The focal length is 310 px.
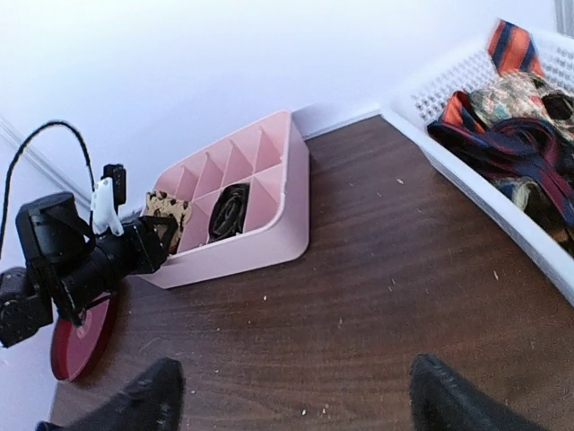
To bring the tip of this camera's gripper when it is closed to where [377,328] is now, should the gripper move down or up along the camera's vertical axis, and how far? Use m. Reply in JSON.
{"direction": "down", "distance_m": 0.057}

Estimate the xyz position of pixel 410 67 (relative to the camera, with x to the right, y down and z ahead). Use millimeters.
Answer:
(196, -239, 435)

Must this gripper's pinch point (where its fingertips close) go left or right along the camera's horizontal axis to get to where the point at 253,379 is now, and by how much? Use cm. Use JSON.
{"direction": "left", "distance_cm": 4.4}

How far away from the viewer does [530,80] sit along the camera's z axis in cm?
22.0

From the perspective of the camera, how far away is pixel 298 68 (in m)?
0.46

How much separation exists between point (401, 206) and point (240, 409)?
0.30m

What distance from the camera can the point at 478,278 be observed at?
0.816 ft

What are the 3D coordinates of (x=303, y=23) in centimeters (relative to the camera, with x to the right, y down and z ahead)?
(1.9, -28.8, 40.2)

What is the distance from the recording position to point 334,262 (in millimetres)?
349

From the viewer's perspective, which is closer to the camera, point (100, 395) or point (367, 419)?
point (367, 419)

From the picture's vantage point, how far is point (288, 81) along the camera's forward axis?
0.48 m

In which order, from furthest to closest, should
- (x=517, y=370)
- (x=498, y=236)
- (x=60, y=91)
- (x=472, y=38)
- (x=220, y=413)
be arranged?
1. (x=60, y=91)
2. (x=472, y=38)
3. (x=220, y=413)
4. (x=498, y=236)
5. (x=517, y=370)

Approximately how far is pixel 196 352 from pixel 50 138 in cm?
66.2

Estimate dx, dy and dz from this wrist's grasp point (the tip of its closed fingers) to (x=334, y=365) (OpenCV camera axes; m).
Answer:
(0.042, 0.096, 0.182)

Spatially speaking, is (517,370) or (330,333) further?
(330,333)

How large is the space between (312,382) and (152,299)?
1.115 ft

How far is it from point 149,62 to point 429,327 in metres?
0.57

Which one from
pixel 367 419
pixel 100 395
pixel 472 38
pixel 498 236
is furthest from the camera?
pixel 100 395

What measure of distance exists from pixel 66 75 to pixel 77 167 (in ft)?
0.93

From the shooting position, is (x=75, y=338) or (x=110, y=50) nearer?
(x=110, y=50)

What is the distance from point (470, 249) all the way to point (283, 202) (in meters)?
0.21

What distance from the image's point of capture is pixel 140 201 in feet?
2.48

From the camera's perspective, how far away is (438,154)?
8.69 inches

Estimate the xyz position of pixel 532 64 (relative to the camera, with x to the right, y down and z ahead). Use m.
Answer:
(0.309, -0.191, 0.271)

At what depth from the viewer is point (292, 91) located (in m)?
0.49

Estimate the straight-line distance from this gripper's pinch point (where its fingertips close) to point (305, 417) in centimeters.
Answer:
21.7

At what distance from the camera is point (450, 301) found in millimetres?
252
